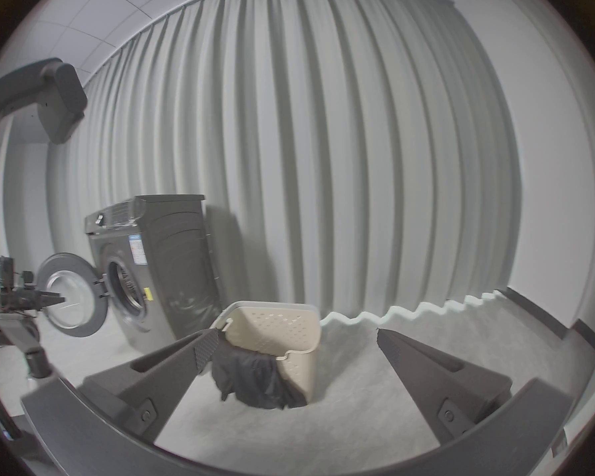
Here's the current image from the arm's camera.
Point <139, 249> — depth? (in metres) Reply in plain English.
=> In this image, the depth of point <139, 249> is roughly 0.473 m.
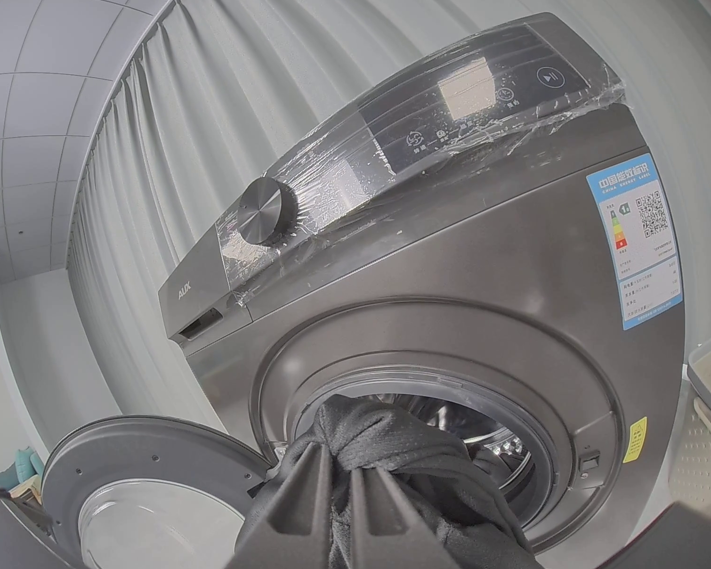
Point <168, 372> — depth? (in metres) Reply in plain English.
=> In this image, the depth of point <168, 372> is roughly 1.280 m.
